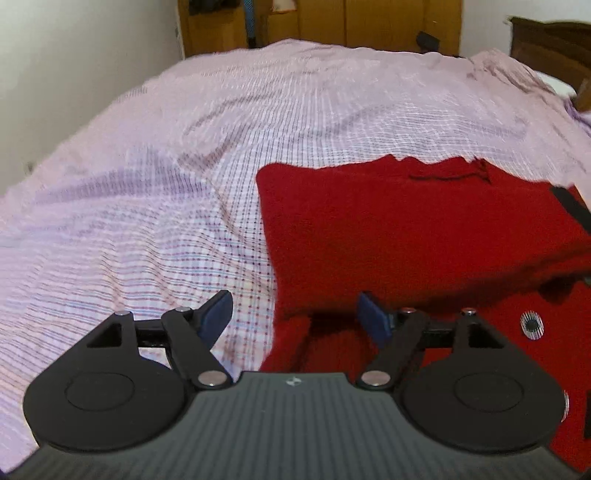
dist the spot at pixel (209, 16) to the spot at pixel (70, 226)?
(A) 1664 mm
(B) 3421 mm
(B)
How much extra distance from the camera does the spot at pixel (209, 16) have compared with the spot at pixel (214, 287)?
(A) 1150 mm
(B) 2231 mm
(B)
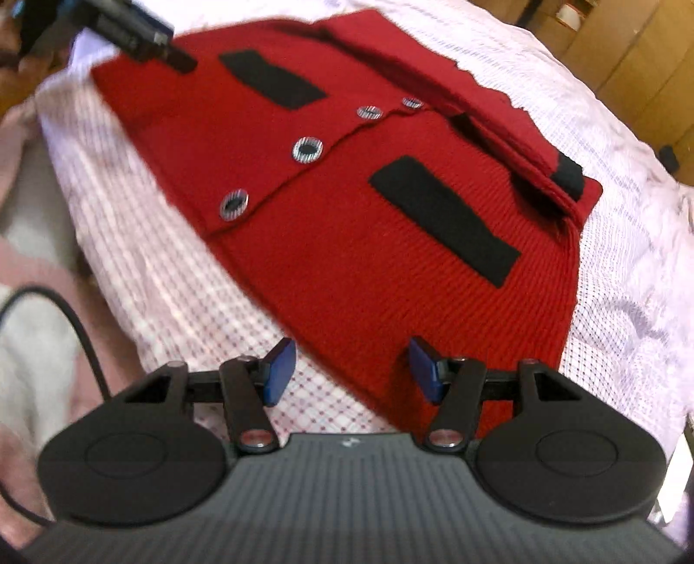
dist the spot at pixel (343, 338) to the spot at pixel (411, 313)?
(A) 39 mm
(B) 73 mm
(A)
How much extra distance from the camera does the spot at pixel (483, 87) have compared with the spot at pixel (261, 298)?
(A) 1428 mm
(B) 406 mm
(C) 761 mm
(D) 217 mm
(D)
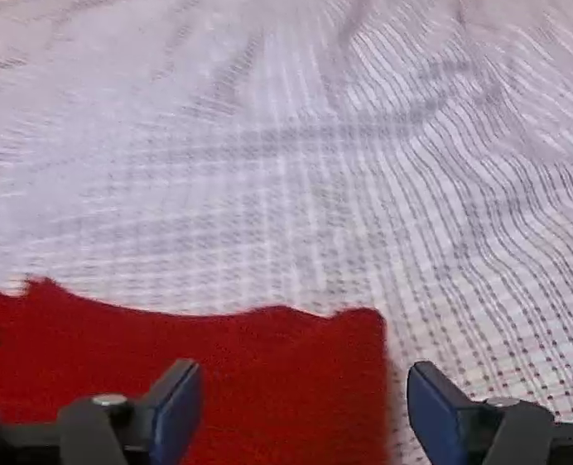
dist the spot at pixel (525, 153) to the spot at pixel (67, 295)?
(A) 263 mm
(B) 1035 mm
(C) 415 mm
(D) 655 mm
(A)
How much extra distance from the camera does the spot at pixel (525, 153) have compared with the spot at pixel (67, 295)?
(A) 106 mm
(B) 64 mm
(C) 24 mm
(D) 39 mm
(B)
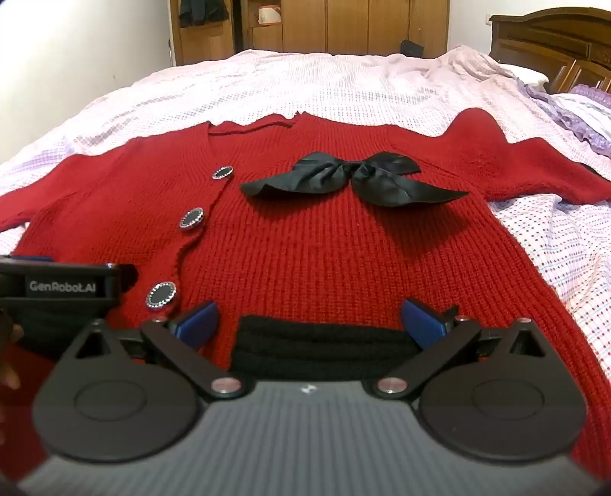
dist the spot at pixel (192, 35) to the spot at pixel (403, 50)?
(A) 2478 mm
(B) 4751 mm
(A)
How much extra distance from the camera does the spot at pixel (403, 50) have compared with the spot at pixel (467, 28)?
(A) 754 mm
(B) 522 mm
(B)
